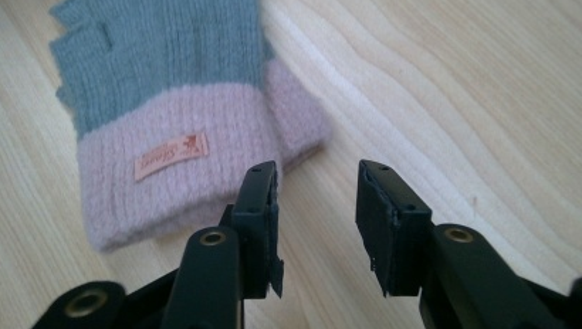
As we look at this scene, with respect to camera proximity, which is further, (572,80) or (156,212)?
(572,80)

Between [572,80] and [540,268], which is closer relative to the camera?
[540,268]

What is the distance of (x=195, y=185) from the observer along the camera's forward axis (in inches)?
4.85

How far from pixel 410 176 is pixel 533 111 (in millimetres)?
75

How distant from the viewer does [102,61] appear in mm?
164

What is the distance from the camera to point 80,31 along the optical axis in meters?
0.17

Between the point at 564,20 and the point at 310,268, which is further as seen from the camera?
the point at 564,20

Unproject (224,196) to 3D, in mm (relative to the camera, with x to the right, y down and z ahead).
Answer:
(-26, 13, 124)

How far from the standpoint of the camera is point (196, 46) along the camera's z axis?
160mm

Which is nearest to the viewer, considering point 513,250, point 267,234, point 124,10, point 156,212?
point 267,234

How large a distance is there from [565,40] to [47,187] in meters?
0.28

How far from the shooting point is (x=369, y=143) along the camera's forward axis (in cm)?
15.7

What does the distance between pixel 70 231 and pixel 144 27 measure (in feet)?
0.36

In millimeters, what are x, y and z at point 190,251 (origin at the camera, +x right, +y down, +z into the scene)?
(-20, 18, 63)

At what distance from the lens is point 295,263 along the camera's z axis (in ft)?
0.47

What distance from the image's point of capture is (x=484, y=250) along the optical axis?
0.205ft

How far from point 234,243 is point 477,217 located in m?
0.13

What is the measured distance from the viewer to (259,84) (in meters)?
0.15

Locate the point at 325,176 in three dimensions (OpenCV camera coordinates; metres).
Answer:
(0.017, 0.006, 0.153)

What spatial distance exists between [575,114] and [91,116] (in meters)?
0.25

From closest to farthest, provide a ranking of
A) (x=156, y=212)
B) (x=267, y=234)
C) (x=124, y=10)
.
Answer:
(x=267, y=234) → (x=156, y=212) → (x=124, y=10)

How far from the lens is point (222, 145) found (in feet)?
0.43

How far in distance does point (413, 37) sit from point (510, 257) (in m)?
0.12
